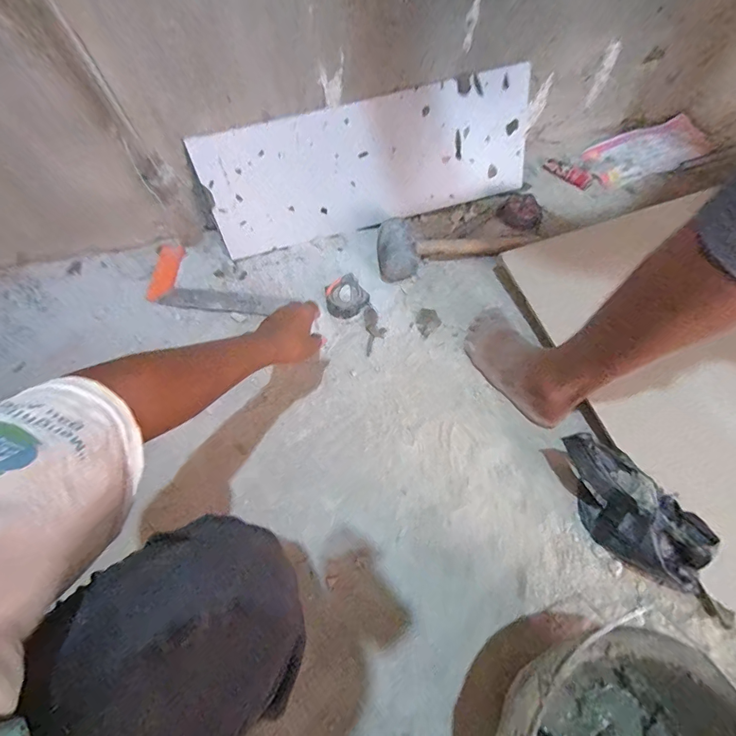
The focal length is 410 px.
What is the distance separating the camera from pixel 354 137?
2.352 ft

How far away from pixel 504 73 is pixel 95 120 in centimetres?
67.2

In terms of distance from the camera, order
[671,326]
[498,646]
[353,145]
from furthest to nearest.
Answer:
[353,145] > [498,646] > [671,326]

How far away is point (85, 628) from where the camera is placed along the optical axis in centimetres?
25.3

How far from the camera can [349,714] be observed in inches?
19.55

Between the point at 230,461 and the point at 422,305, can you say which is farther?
the point at 422,305

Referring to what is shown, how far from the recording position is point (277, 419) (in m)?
0.671

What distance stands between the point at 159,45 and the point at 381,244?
1.388ft

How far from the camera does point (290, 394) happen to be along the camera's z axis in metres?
0.690

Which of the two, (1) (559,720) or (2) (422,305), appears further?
(2) (422,305)

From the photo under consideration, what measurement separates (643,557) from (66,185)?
106.7 centimetres

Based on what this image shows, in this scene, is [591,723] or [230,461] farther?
[230,461]

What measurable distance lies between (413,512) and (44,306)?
0.805 metres

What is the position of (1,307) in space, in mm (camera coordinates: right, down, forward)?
(-729, -120, 817)

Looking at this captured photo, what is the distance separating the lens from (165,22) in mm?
552

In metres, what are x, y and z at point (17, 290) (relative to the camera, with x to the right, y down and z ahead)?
(-0.699, -0.155, 0.819)

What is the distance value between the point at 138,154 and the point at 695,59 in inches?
41.65

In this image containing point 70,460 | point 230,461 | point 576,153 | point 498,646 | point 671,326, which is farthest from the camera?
point 576,153

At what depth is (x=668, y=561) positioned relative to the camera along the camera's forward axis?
508mm

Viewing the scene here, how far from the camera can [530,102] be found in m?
0.777

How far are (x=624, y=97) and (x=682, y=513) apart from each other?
815 millimetres

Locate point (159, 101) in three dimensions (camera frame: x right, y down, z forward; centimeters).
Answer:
(-31.4, -40.1, 61.7)

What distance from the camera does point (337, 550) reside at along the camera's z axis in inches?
22.78
